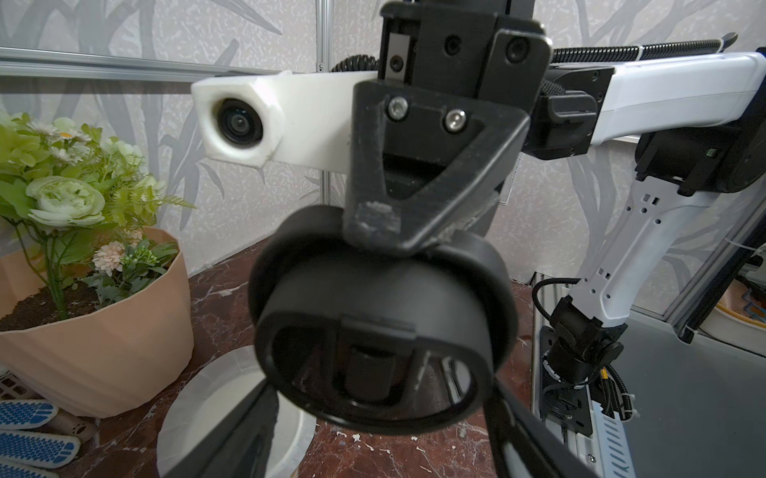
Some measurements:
how far to the leak-proof paper at x=194, y=413 from the fingertips
(Unit: centimetres) -> Approximately 21.6 centimeters.
